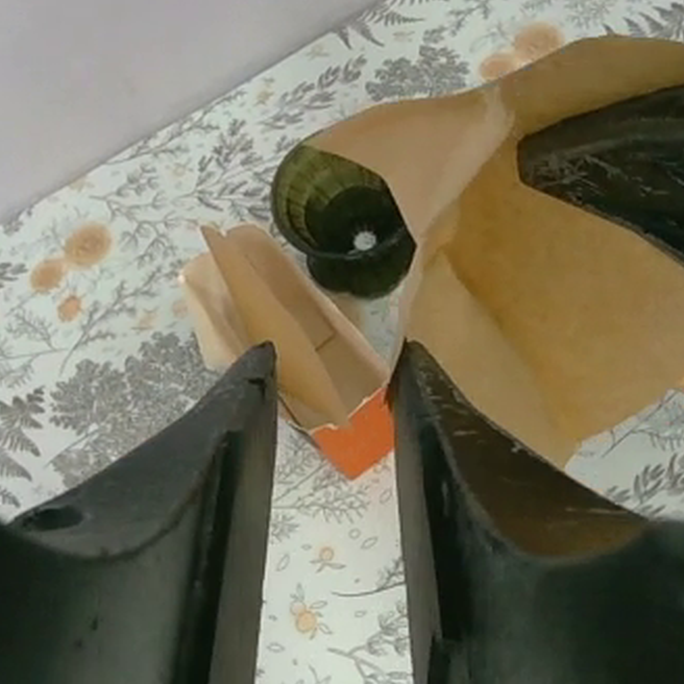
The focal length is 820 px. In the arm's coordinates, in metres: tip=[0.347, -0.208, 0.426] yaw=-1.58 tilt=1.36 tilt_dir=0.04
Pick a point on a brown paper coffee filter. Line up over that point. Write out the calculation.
Brown paper coffee filter: pixel (562, 322)
Spot straight below the gripper: (471, 596)
Error right in the image ≈ 0.045 m
Error up in the image ≈ 0.022 m
Image right, in the arm's axes = (cos(yaw), sin(yaw)) = (cos(-1.58), sin(-1.58)) = (-0.009, -1.000)
Image up, in the arm's axes = (-sin(yaw), cos(yaw)) = (1.000, -0.009)
Move = error right × image right + error up × image up = 0.045 × (-0.009, -1.000) + 0.022 × (1.000, -0.009) = (0.022, -0.045) m
New position = tip + move = (0.347, -0.208) + (0.022, -0.045) = (0.369, -0.253) m
Length of the move = √(0.022² + (-0.045)²) = 0.050 m
Lined up before the move (within 0.02 m)? 0.050 ≥ 0.02, so no
